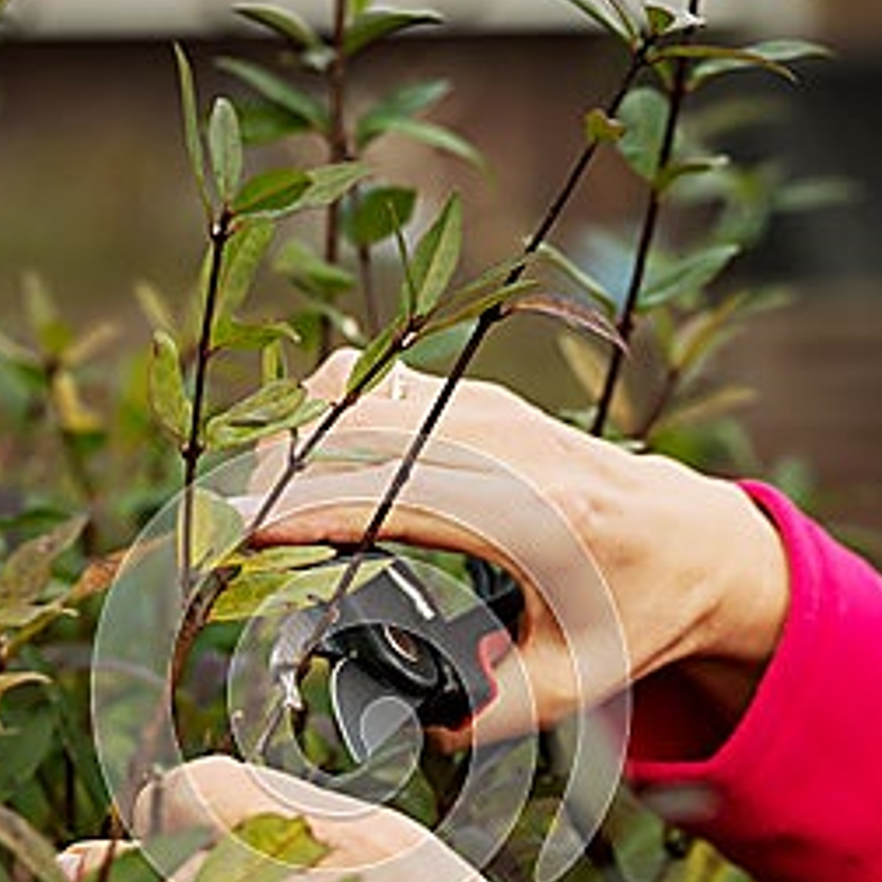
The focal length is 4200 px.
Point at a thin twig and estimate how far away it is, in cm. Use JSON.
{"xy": [649, 225], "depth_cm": 146.7}
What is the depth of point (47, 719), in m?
1.390
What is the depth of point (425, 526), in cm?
126.8
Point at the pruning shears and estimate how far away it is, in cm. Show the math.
Pixel: (400, 652)
Endpoints: (281, 687), (519, 614)
Apparent size = √((519 - 281)² + (687 - 614)²) = 249 px
True size ≈ 7.4 cm
Distance = focal length · true size / apparent size = 4200 · 7.4 / 249 = 124.8 cm
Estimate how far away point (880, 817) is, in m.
1.534
